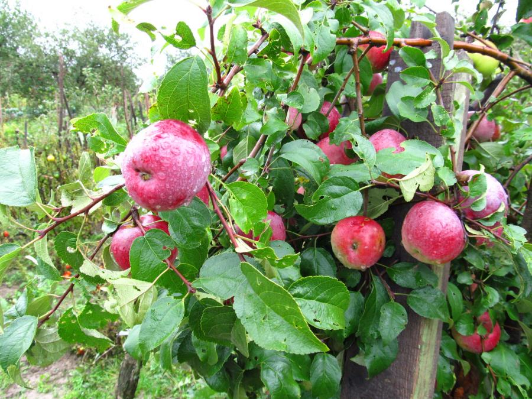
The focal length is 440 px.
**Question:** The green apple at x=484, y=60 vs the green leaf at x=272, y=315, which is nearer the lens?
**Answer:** The green leaf.

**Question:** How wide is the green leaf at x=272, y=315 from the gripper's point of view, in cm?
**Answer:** 4.5 cm.

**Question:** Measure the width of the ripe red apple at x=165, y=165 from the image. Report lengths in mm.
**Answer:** 75 mm.

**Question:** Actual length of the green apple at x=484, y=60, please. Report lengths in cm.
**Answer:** 6.2 cm.

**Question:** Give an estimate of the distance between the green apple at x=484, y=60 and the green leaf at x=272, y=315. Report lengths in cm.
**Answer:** 60.0 cm.

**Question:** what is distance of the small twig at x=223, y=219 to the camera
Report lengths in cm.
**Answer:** 39.3 cm.

